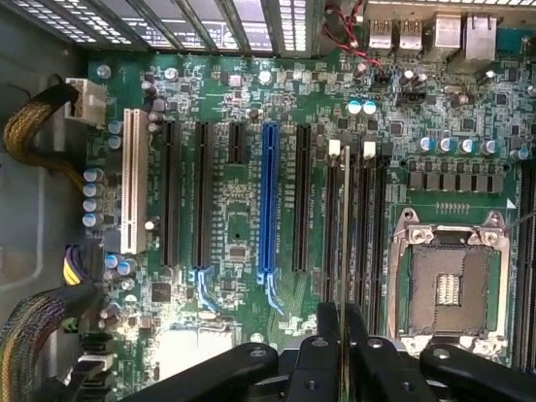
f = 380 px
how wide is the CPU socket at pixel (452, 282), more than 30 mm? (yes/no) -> Yes.
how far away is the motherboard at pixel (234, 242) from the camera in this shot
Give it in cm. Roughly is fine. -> Roughly 24 cm.
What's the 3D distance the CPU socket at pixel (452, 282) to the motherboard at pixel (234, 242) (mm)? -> 140 mm
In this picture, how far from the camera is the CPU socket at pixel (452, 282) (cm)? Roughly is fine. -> The camera is 24 cm from the CPU socket at pixel (452, 282).
